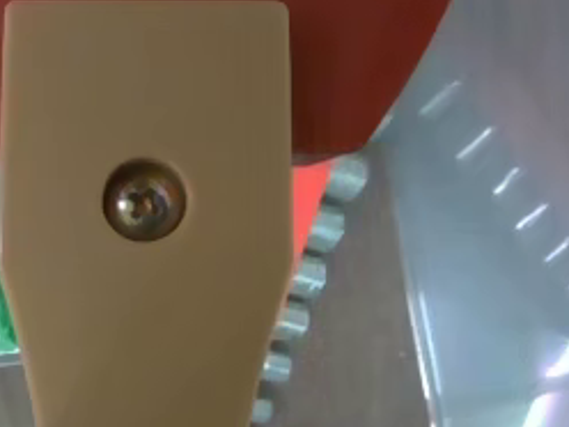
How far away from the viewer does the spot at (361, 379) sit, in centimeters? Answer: 21.9 centimeters
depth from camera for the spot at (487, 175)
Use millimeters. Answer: 217 millimeters
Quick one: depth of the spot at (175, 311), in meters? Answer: 0.079 meters
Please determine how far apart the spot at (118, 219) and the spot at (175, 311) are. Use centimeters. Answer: 1.2 centimeters
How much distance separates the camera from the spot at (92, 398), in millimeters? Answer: 78 millimeters
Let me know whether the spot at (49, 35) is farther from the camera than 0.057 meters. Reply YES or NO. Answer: YES
